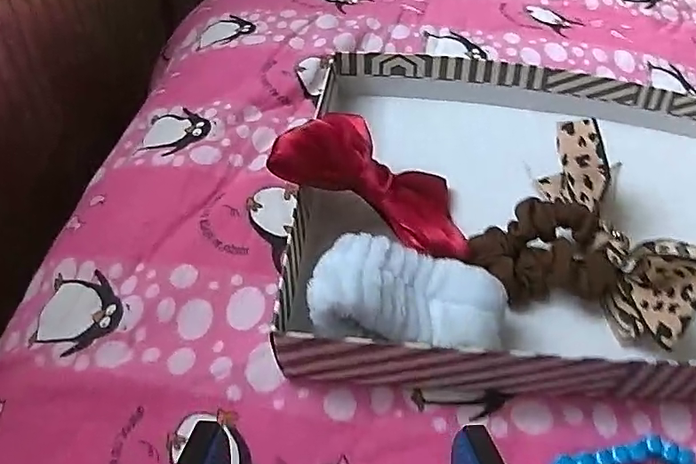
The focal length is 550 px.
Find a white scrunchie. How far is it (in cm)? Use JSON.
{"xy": [402, 296], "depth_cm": 21.7}
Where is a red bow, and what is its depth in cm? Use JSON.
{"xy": [371, 185], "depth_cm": 26.4}
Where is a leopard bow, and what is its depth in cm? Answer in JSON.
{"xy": [648, 279], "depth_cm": 23.2}
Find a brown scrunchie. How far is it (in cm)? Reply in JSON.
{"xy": [540, 252], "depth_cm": 25.1}
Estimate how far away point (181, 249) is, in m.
0.280
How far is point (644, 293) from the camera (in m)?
0.236
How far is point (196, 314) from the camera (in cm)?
25.9
